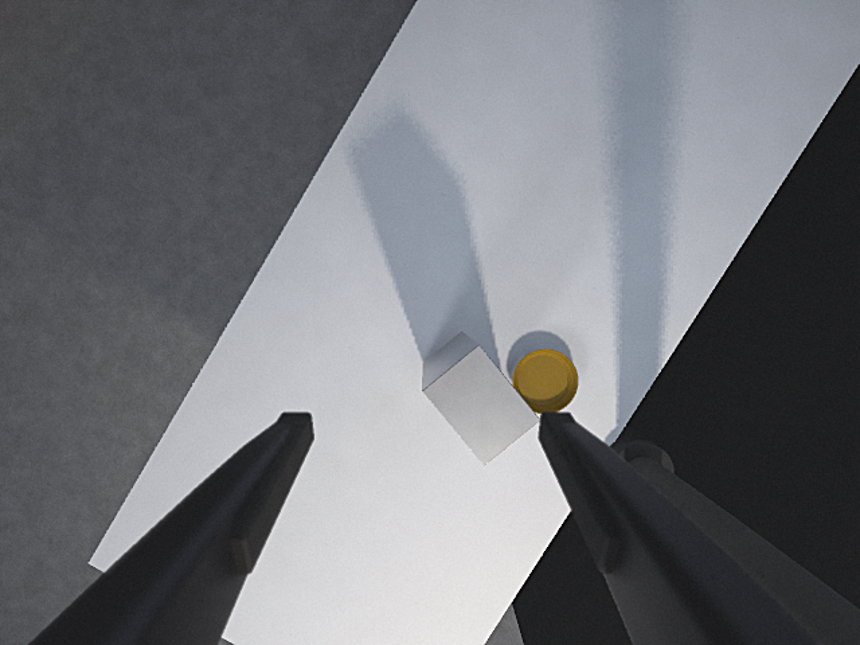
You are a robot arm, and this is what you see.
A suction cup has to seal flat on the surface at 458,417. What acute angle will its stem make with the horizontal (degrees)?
90 degrees
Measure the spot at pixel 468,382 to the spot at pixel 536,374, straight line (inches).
7.4 inches
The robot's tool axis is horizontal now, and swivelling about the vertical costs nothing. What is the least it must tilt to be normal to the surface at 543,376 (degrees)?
90 degrees
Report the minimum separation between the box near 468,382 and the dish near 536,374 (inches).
0.3 inches
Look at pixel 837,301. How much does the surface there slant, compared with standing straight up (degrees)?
0 degrees
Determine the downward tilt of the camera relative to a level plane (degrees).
87 degrees
